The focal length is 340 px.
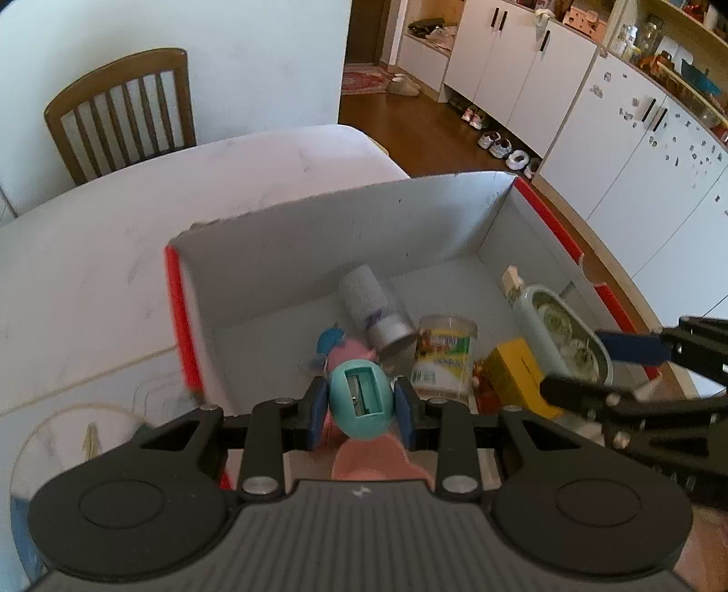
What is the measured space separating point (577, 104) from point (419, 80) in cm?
132.6

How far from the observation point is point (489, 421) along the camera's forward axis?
9.3cm

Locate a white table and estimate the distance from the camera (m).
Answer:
(91, 255), 0.272 m

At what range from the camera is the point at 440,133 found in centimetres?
188.6

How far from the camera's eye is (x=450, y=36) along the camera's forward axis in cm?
179.6

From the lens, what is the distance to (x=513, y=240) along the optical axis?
0.300 meters

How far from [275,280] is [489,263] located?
215mm

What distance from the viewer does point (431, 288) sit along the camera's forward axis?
1.000ft

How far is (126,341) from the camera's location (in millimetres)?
236

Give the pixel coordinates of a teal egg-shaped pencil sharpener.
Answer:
[360,398]

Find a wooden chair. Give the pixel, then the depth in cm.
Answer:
(122, 109), 67.1 cm

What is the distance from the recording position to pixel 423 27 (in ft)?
6.327

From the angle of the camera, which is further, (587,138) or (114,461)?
(587,138)

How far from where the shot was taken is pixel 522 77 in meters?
1.438

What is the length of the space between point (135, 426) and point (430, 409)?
0.738ft

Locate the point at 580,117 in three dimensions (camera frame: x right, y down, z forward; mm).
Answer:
(1091, -935, 1256)

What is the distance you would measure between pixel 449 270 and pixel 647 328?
1.690m

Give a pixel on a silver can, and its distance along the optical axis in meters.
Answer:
[375,304], 0.249 meters

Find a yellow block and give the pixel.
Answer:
[518, 373]

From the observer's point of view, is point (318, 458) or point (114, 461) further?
point (318, 458)

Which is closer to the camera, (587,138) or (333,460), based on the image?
(333,460)

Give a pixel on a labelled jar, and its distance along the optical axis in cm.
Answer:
(443, 359), 21.7 cm

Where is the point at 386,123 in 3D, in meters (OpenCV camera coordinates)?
(0.138, -1.093, 1.850)
